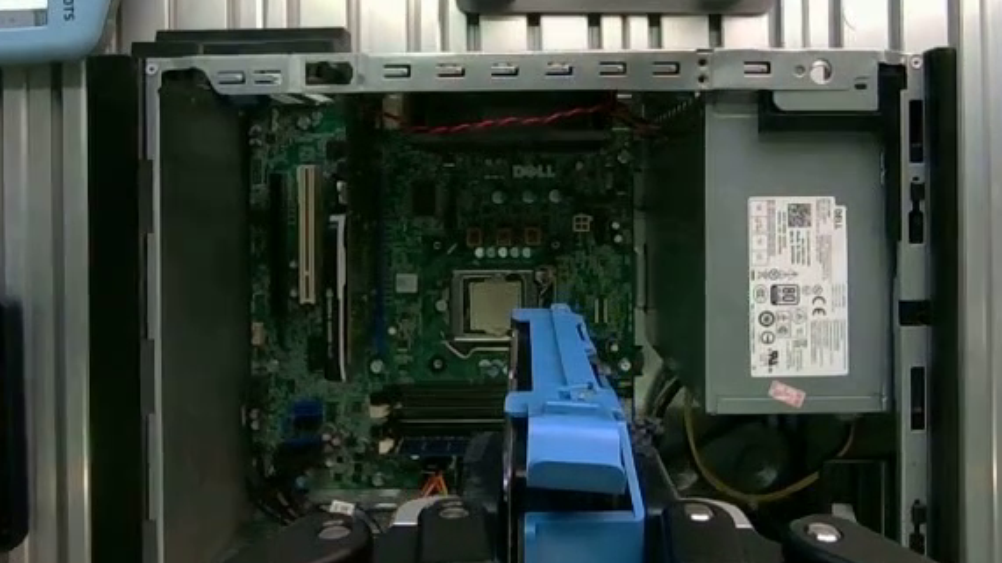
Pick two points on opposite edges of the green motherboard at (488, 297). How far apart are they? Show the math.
Physical size ~ 24.3 cm
Opposite edges: (252, 296), (635, 299)
Size in pixels = sqrt((635 - 252)**2 + (299 - 296)**2) = 383 px
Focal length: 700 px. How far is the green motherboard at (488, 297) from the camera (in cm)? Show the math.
Depth = focal length * physical size / size in pixels = 700 * 24.3 / 383 = 44.4 cm
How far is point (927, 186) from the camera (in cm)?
28.6
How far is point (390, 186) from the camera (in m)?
0.439
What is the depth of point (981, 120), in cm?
45.2
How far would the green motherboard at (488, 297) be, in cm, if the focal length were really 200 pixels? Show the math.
Depth = focal length * physical size / size in pixels = 200 * 24.3 / 383 = 12.7 cm
